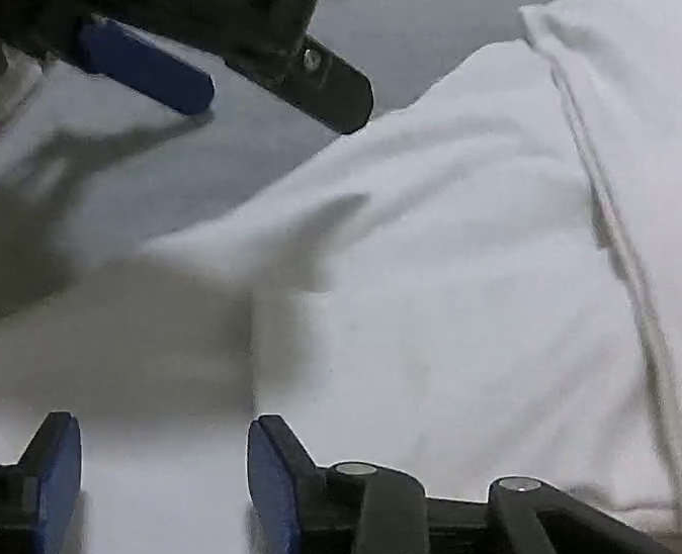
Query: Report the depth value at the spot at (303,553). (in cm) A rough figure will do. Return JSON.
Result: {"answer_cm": 10}
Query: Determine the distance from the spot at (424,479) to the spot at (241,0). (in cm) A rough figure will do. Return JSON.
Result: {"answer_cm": 12}
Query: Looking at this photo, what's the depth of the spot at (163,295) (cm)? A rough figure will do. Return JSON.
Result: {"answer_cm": 23}
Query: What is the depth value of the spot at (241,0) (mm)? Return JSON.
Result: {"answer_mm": 161}
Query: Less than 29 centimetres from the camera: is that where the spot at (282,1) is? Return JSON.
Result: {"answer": true}
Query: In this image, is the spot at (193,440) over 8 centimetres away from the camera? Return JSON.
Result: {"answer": true}
